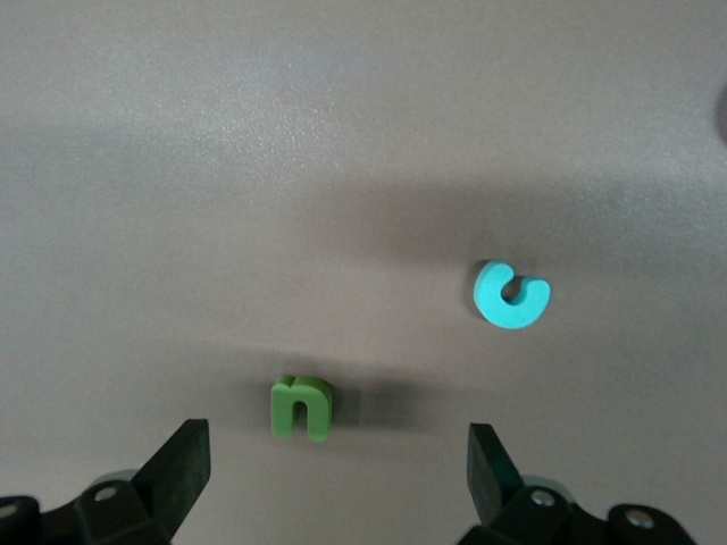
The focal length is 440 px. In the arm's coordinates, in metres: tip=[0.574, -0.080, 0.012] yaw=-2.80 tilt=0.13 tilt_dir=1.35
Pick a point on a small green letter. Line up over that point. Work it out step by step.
Small green letter: pixel (291, 391)
Spot straight below the gripper: (345, 419)
Gap right in the picture ≈ -0.020 m
Gap up in the picture ≈ 0.016 m
Picture right, in the arm's axes = (cos(yaw), sin(yaw)) = (cos(-2.80), sin(-2.80)) = (-0.942, -0.335)
Picture up, in the arm's axes = (-sin(yaw), cos(yaw)) = (0.335, -0.942)
Move = gap right × picture right + gap up × picture up = -0.020 × (-0.942, -0.335) + 0.016 × (0.335, -0.942) = (0.024, -0.008) m
New position = tip + move = (0.574, -0.080) + (0.024, -0.008) = (0.598, -0.088) m
Length of the move = √(0.024² + (-0.008)²) = 0.025 m
Lined up before moving (within 0.02 m)? 0.025 ≥ 0.02, so no
